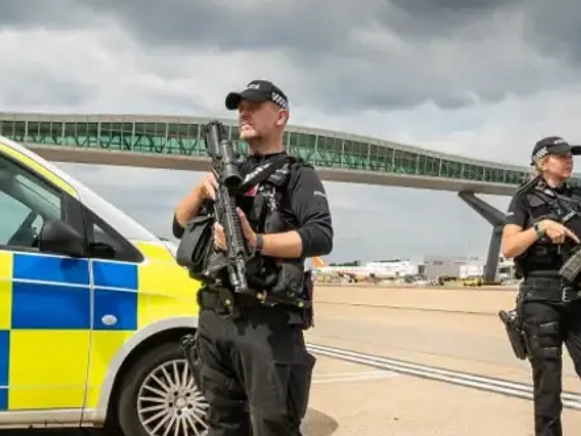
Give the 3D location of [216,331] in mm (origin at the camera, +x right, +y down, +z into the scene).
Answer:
(-268, 412, 2611)

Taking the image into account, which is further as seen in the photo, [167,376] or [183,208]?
[167,376]

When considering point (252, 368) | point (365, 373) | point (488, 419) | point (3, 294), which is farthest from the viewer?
point (365, 373)

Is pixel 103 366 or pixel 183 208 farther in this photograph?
pixel 103 366

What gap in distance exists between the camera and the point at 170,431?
386 cm

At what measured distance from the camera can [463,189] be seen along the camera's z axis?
76515 millimetres

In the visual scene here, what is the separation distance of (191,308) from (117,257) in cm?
48

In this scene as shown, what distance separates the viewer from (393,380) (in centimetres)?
714

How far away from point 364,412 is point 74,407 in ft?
8.18

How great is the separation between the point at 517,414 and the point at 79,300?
138 inches

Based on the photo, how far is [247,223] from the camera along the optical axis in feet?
8.07

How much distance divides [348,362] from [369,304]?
16.0 meters

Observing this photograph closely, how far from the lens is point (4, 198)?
12.4 ft

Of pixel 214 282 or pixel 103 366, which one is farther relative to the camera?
pixel 103 366

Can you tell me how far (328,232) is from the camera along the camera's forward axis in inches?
101

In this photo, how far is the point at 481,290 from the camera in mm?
42400

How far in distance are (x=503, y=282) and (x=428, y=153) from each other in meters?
15.8

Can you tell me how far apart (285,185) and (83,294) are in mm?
1508

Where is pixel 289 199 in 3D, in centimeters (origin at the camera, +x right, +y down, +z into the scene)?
(-1, -7, 263)

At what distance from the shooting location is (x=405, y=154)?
248 feet

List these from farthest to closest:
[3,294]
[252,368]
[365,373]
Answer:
[365,373] → [3,294] → [252,368]

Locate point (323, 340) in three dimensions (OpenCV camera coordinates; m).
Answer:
(0.53, 1.98, 11.62)

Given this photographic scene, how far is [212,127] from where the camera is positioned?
2.73 meters
